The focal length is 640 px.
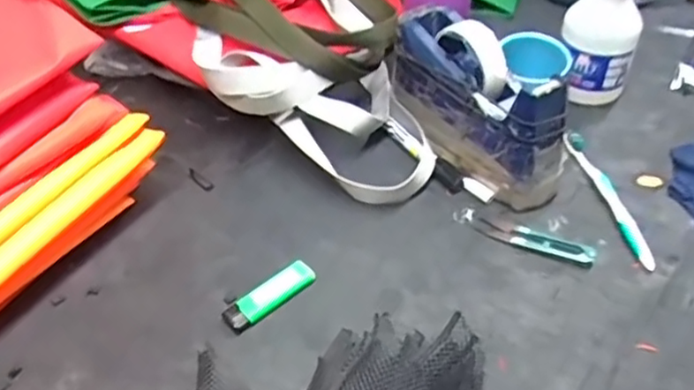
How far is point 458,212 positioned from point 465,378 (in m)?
0.19

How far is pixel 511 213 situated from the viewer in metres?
0.59

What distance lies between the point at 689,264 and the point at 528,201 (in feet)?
0.47

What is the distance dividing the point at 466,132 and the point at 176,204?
28.6cm

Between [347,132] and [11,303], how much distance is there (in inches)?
13.58

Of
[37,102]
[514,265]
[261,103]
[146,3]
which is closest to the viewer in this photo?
[37,102]

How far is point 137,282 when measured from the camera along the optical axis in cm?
55.5

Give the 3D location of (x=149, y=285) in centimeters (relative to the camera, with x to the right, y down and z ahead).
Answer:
(-16.9, 7.8, 55.3)

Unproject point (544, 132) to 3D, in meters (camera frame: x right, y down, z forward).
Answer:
(0.169, -0.053, 0.553)

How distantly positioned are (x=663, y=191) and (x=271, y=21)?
1.367 ft

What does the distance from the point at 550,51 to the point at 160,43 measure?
1.341 feet

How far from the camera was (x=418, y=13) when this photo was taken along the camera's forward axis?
646 millimetres

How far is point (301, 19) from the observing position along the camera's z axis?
0.73m

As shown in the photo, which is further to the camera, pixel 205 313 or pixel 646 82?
pixel 646 82

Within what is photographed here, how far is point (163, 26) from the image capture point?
0.71 meters

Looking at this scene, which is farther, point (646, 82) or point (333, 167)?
point (646, 82)

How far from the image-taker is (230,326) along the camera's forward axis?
50.8 cm

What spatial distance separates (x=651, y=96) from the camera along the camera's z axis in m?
0.74

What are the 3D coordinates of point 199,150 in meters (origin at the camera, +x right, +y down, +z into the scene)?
(-0.153, -0.046, 0.668)

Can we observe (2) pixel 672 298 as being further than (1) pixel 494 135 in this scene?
No

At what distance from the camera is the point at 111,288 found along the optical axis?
1.797ft

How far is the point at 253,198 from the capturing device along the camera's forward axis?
61.4cm

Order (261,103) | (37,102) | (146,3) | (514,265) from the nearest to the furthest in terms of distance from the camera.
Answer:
(37,102) → (514,265) → (261,103) → (146,3)
